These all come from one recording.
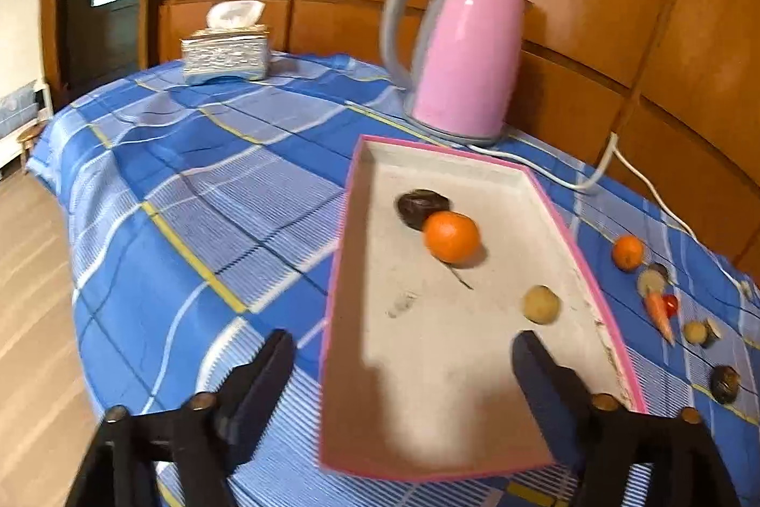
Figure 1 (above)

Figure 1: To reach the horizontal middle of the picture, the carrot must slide left.
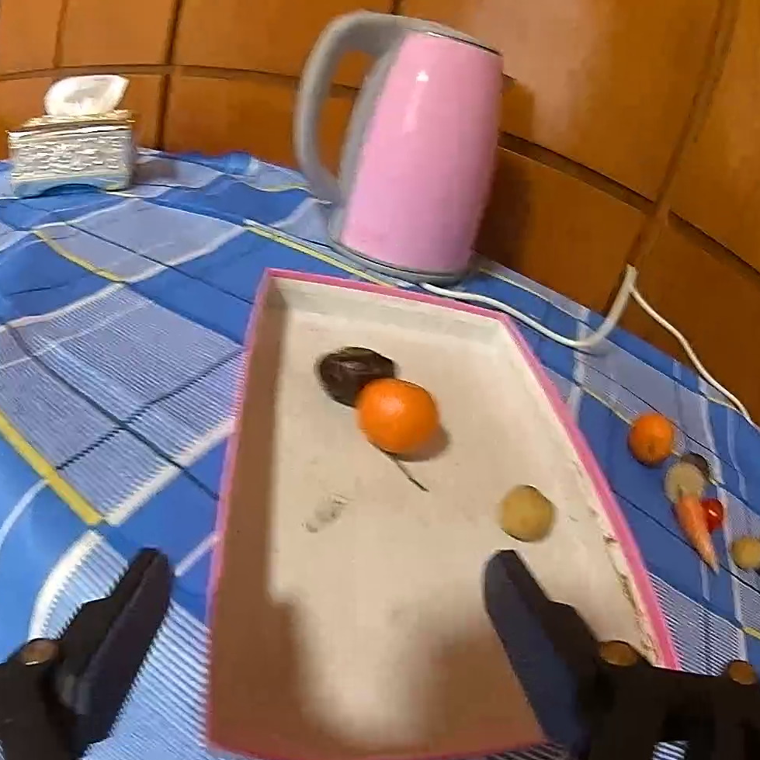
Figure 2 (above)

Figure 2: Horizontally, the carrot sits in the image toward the right.
